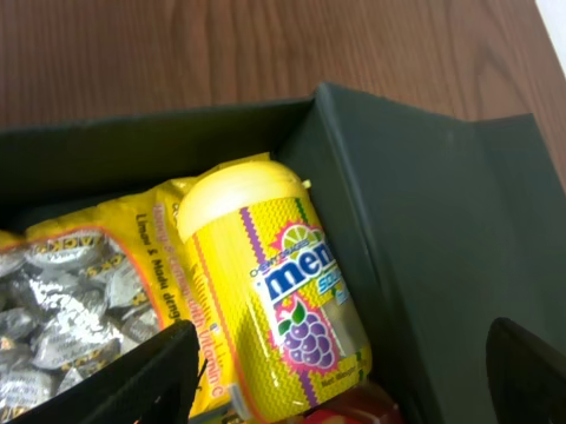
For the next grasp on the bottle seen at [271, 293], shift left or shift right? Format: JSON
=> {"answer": "left"}
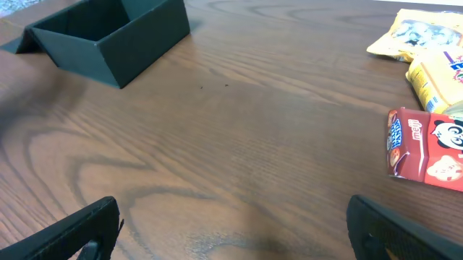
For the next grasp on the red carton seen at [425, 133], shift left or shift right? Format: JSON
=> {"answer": "right"}
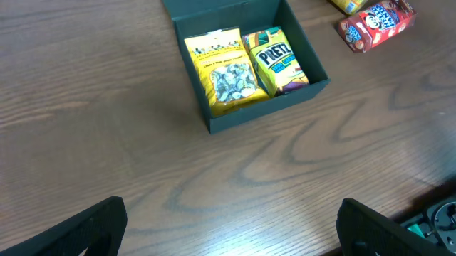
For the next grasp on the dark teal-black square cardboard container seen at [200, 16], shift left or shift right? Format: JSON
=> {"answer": "left"}
